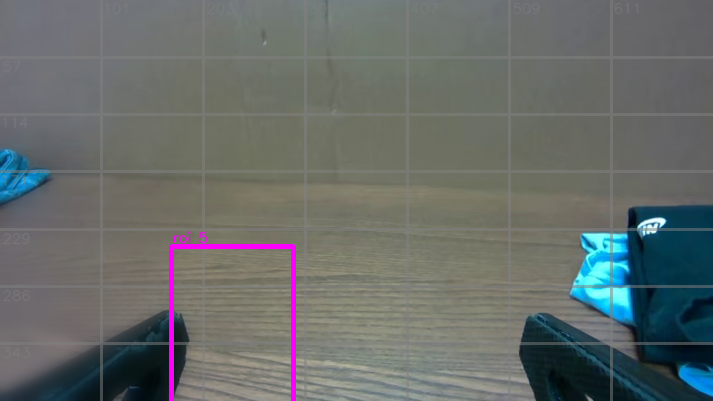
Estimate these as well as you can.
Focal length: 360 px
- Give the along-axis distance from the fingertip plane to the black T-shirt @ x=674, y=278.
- about 171 mm
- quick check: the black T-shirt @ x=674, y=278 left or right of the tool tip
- right
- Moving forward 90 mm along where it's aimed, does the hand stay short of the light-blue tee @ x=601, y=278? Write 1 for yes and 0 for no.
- 1
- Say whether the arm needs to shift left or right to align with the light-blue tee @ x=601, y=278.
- right
